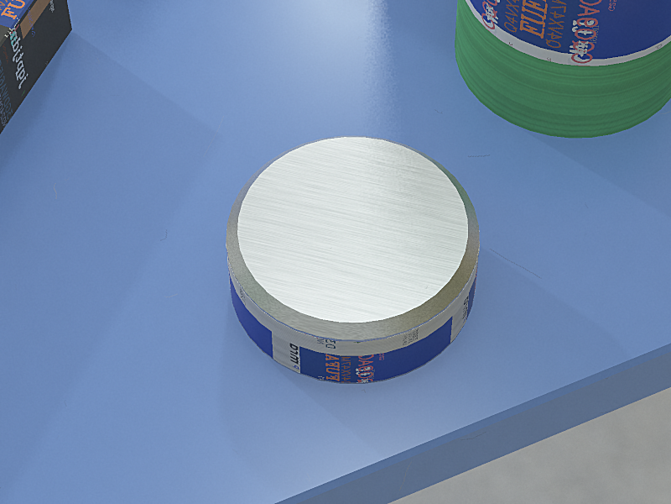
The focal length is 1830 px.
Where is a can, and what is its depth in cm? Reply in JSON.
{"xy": [352, 259], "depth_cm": 60.1}
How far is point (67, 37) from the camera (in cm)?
70.6
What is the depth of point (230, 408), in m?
0.608
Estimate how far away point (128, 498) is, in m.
0.589
